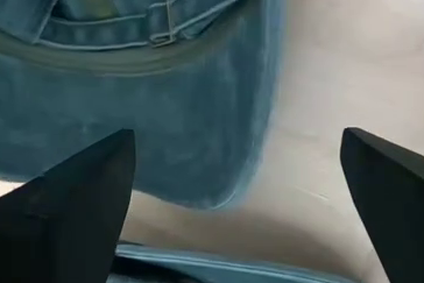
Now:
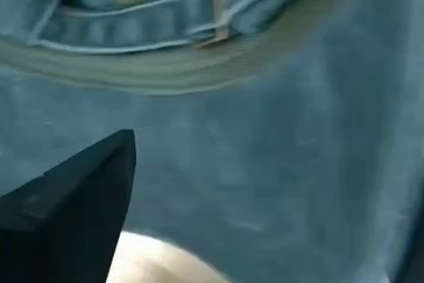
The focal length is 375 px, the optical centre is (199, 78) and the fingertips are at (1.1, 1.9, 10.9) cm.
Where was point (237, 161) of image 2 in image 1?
[176, 115]
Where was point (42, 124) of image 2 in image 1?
[33, 100]
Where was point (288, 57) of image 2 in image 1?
[211, 52]
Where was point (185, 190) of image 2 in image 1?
[143, 140]
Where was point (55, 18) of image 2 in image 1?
[49, 24]
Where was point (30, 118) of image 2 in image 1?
[25, 96]
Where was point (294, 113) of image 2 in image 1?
[212, 84]
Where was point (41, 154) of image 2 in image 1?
[29, 124]
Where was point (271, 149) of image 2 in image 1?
[198, 106]
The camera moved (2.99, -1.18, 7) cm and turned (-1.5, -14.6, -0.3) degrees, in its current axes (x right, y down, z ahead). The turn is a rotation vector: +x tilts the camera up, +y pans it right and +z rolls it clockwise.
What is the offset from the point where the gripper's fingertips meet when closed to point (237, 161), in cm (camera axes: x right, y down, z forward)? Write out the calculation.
Same point in image 1: (176, 115)
Lens distortion: small
Corrected for the turn = (176, 115) rotated by (1.5, 14.6, 0.3) degrees = (272, 106)
Parallax in y = 106 - 161 = -55 px
Pixels from centre = 106 - 78 = 28 px
Depth = (focal length * move down - pixels from centre * move ahead) / parallax = (375 * (-1.18) - 28 * 7) / (-55) = (-442.5 - 196) / (-55) = -638.5 / (-55) = 11.6 cm
Right of the camera = (x - centre x) * depth / focal length = (237 - 199) * 11.6 / 375 = 1.2 cm
Down from the camera = (y - centre y) * depth / focal length = (161 - 78) * 11.6 / 375 = 2.6 cm
Offset = (right, down, depth) - fingertips = (1.2, 2.6, 11.6) - (1.1, 1.9, 10.9) = (0.1, 0.7, 0.7) cm
Between the fingers? yes
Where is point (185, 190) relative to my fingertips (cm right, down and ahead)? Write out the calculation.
Same point in image 1: (143, 140)
Lens distortion: small
Corrected for the turn = (143, 140) rotated by (1.5, 14.6, 0.3) degrees = (239, 130)
Parallax in y = 130 - 190 = -60 px
Pixels from centre = 130 - 78 = 52 px
Depth = (focal length * move down - pixels from centre * move ahead) / parallax = (375 * (-1.18) - 52 * 7) / (-60) = (-442.5 - 364) / (-60) = -806.5 / (-60) = 13.4 cm
Right of the camera = (x - centre x) * depth / focal length = (185 - 199) * 13.4 / 375 = -0.5 cm
Down from the camera = (y - centre y) * depth / focal length = (190 - 78) * 13.4 / 375 = 4.0 cm
Offset = (right, down, depth) - fingertips = (-0.5, 4.0, 13.4) - (1.1, 1.9, 10.9) = (-1.6, 2.1, 2.5) cm
Between the fingers? no
